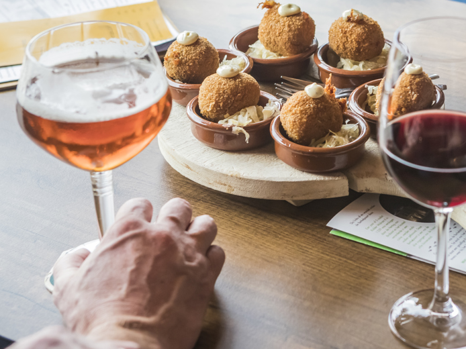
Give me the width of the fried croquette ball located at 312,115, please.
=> Approx. 6.2 cm
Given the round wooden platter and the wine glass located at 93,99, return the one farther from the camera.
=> The round wooden platter
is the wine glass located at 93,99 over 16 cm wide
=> No
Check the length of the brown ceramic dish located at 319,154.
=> Approx. 8.0 cm
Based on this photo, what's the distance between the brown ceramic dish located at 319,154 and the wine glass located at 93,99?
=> Approx. 23.9 cm
